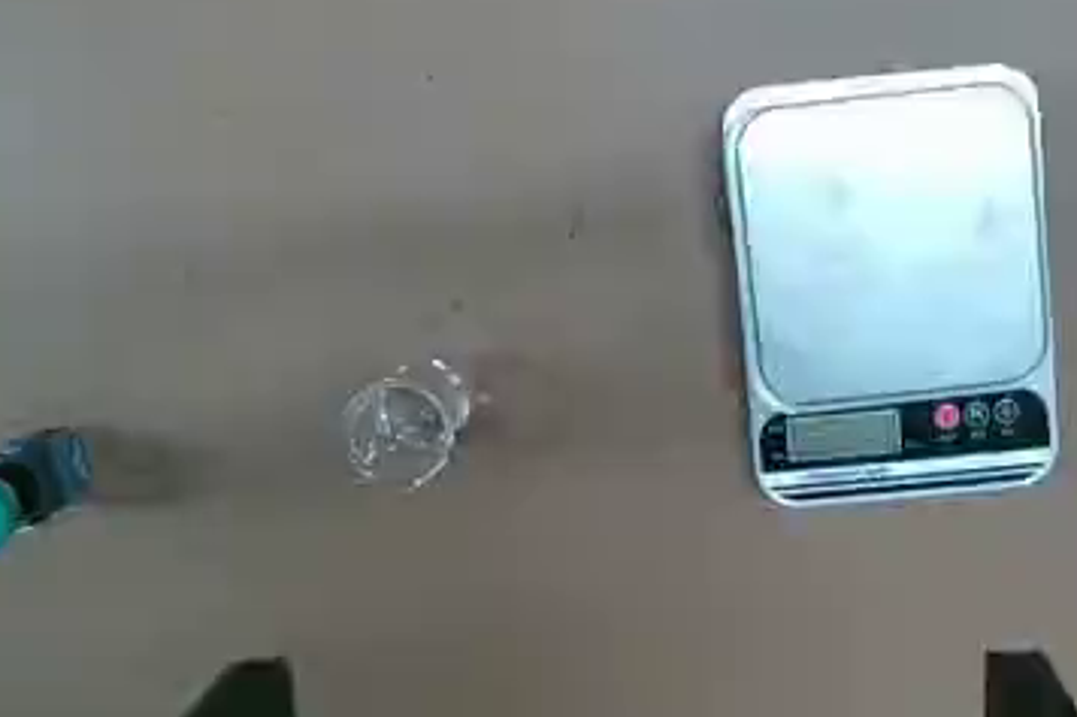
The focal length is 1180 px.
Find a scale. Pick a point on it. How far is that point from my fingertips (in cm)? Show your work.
Where the fingertips would meet: at (650, 660), depth ≈ 15.6 cm
Scale: at (887, 198), depth ≈ 53.4 cm
Forward = object depth − fingertip depth = 53.4 − 15.6 = 37.8 cm
Right of the fingertips ≈ 8.7 cm
Down from the fingertips ≈ -7.8 cm
Distance = √(forward² + right² + down²) = √(37.8² + 8.7² + (-7.8)²) = 39.6 cm
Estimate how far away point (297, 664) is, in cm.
60.2
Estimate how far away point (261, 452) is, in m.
0.587
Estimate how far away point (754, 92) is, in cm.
53.9
